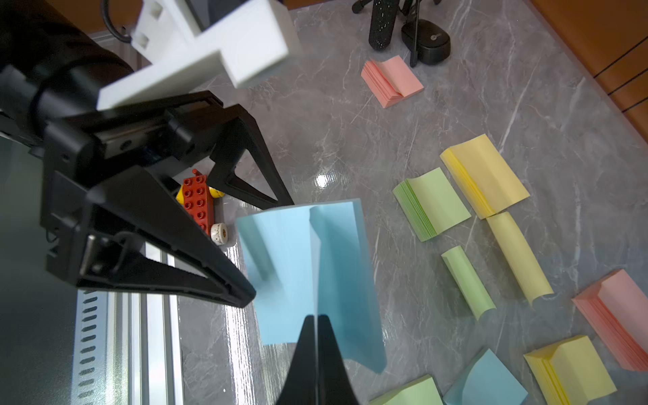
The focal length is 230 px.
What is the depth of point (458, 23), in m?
0.43
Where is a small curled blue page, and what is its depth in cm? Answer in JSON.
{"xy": [304, 243], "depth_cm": 10.5}
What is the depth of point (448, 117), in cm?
36.8
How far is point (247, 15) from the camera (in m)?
0.08
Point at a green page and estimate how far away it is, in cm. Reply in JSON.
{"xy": [462, 270], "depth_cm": 28.7}
